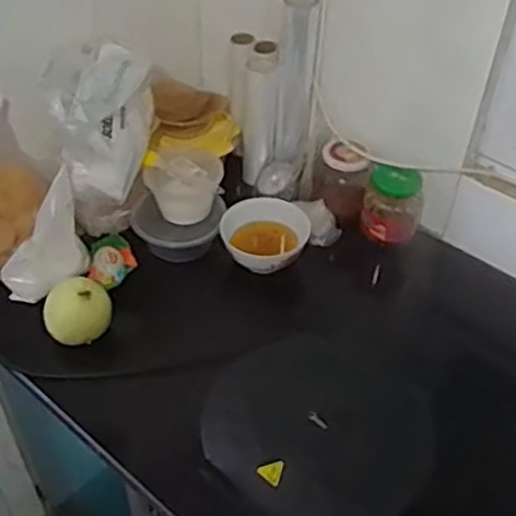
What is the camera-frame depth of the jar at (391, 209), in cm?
107.9
